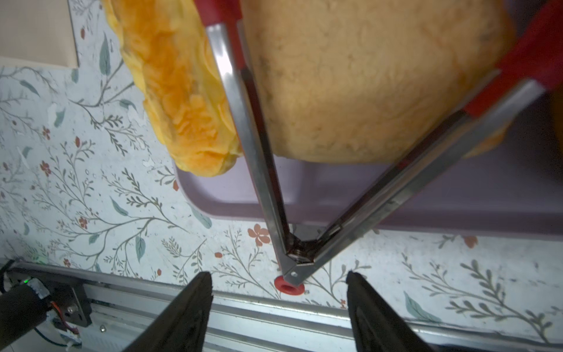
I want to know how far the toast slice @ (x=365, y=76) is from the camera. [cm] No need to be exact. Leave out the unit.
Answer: 7
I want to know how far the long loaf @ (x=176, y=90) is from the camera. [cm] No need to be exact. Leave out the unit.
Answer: 10
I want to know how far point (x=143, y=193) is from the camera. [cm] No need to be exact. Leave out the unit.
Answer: 19
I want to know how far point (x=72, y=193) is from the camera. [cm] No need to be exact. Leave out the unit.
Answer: 23
